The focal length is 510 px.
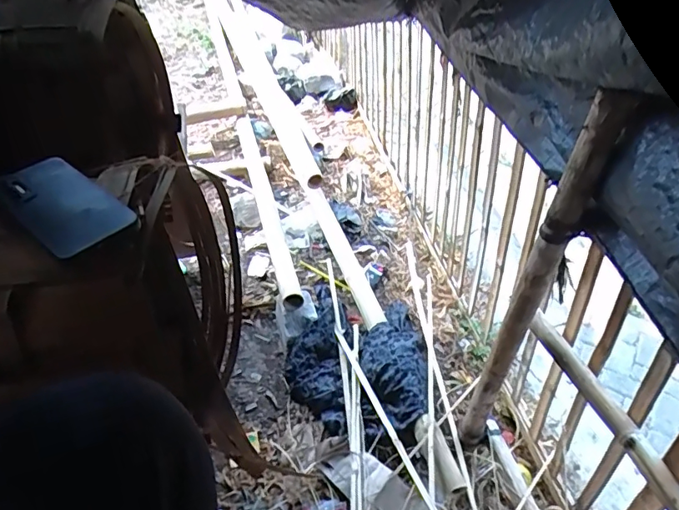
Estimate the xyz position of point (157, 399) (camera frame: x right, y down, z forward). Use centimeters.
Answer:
(-12.2, 9.7, 34.6)

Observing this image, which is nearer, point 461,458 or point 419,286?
point 461,458

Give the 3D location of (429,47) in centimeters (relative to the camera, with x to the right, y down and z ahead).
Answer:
(31.0, -71.7, 177.4)

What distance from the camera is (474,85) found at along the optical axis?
1288 mm

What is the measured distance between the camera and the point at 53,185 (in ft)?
1.700

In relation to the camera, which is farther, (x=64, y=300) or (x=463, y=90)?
(x=463, y=90)

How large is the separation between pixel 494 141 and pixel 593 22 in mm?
764

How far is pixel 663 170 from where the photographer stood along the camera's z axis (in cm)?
64.1

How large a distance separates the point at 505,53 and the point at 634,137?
0.833 feet

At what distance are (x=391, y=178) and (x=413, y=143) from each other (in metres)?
0.318

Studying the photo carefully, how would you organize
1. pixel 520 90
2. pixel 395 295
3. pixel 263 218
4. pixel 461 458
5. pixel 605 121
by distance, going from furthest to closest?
pixel 263 218
pixel 395 295
pixel 461 458
pixel 520 90
pixel 605 121

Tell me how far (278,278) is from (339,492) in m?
0.858

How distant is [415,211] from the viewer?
2.235 m

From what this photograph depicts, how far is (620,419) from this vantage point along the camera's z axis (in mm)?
887

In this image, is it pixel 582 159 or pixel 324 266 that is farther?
pixel 324 266

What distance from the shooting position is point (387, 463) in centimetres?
125.4

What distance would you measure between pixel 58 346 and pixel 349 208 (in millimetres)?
1905

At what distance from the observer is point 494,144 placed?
131.8 centimetres

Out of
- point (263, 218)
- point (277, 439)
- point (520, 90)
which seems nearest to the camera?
point (520, 90)

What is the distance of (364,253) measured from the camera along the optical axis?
2046 millimetres

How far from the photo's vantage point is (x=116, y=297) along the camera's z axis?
0.465 m

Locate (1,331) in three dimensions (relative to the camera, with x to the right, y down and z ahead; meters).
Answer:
(-0.283, 0.064, 0.431)

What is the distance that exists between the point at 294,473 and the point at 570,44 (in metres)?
1.113
